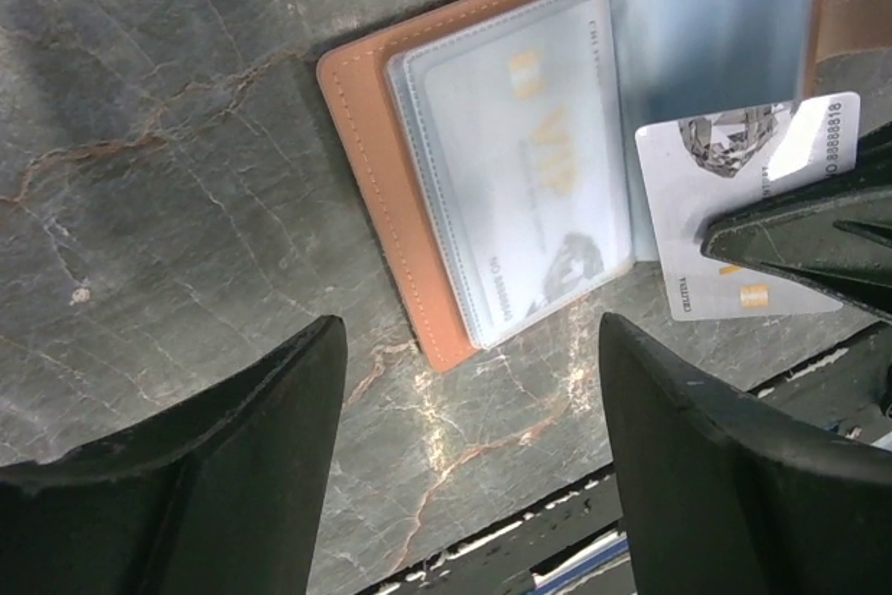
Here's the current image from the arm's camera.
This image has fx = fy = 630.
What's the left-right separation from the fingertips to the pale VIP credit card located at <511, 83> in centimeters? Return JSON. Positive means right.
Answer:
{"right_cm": 1.1}
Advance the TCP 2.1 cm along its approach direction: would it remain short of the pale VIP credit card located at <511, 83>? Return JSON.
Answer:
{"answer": true}
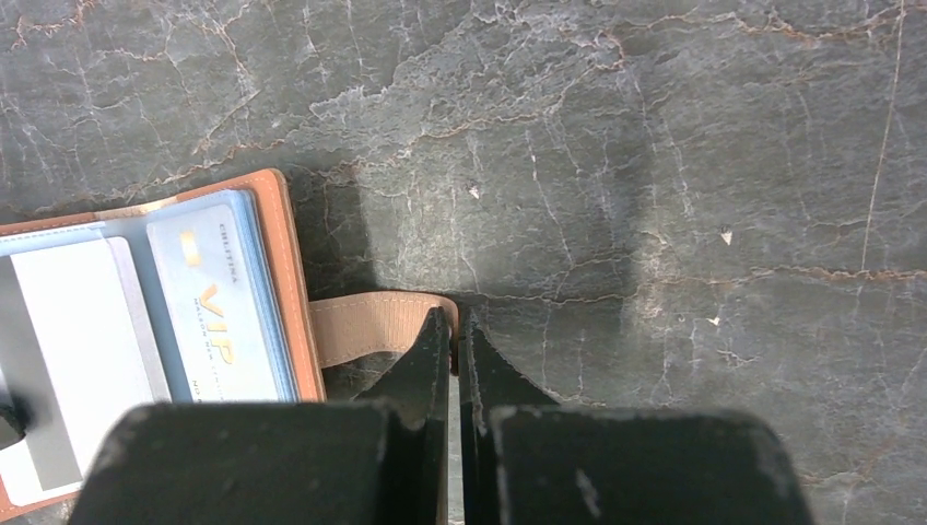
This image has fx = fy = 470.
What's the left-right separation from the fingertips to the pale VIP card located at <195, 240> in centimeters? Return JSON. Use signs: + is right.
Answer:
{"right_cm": -8.2}
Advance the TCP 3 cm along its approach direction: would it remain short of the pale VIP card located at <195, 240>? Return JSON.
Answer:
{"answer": false}
